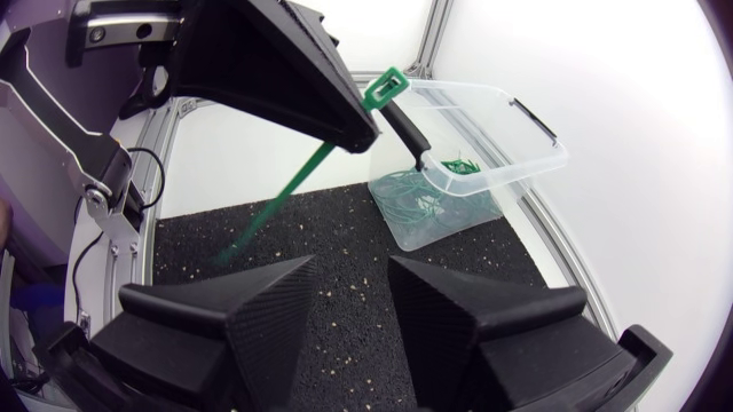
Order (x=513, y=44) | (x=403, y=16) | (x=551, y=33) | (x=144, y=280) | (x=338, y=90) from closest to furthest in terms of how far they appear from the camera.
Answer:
1. (x=338, y=90)
2. (x=144, y=280)
3. (x=551, y=33)
4. (x=513, y=44)
5. (x=403, y=16)

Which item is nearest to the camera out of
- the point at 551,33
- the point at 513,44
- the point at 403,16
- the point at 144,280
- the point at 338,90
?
the point at 338,90

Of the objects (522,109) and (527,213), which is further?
(527,213)

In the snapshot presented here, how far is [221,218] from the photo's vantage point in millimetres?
350

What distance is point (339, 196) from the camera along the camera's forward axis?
1.348 feet

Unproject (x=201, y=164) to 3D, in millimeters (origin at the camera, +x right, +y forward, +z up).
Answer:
(-285, 419, 53)

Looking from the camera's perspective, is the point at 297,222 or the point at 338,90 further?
the point at 297,222

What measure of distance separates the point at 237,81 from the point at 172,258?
0.33m

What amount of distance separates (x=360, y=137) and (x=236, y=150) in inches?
17.29

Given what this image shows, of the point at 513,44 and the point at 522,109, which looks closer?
the point at 522,109

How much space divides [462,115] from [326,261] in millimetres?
324

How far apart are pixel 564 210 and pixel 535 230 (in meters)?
0.08

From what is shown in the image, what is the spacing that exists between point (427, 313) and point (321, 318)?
0.796 feet

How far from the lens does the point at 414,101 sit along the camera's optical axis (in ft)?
1.15

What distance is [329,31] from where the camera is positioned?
1.872 feet

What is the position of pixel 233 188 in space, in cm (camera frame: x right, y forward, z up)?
(-20.1, 39.5, 0.8)

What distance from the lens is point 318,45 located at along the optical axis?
0.297 feet

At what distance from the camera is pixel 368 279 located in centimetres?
32.6

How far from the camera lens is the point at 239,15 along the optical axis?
0.228 feet

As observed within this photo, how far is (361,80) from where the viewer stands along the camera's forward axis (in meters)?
0.68

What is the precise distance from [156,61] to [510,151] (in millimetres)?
502

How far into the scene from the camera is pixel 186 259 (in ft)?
0.97

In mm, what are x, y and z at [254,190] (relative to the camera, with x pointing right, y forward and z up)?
(-163, 400, 4)
